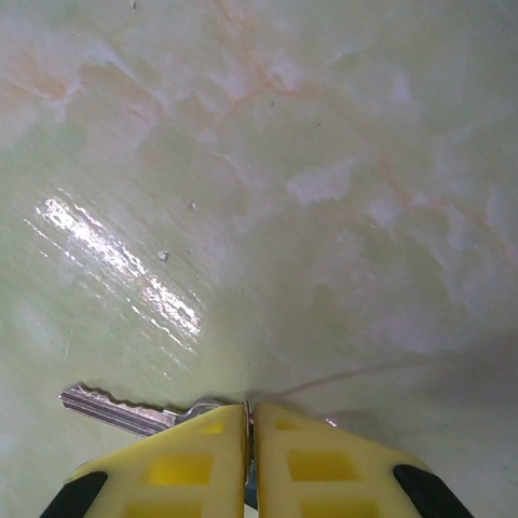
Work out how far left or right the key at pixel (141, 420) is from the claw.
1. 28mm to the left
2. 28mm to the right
1
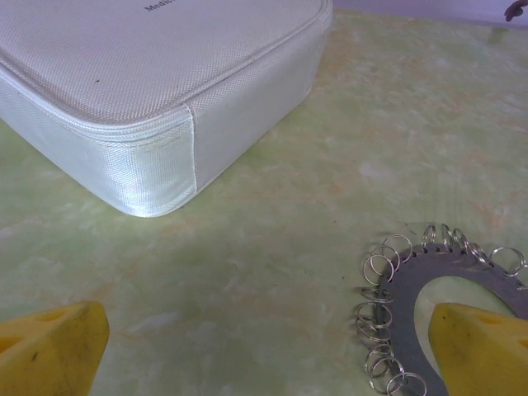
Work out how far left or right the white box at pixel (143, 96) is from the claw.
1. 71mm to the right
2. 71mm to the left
2
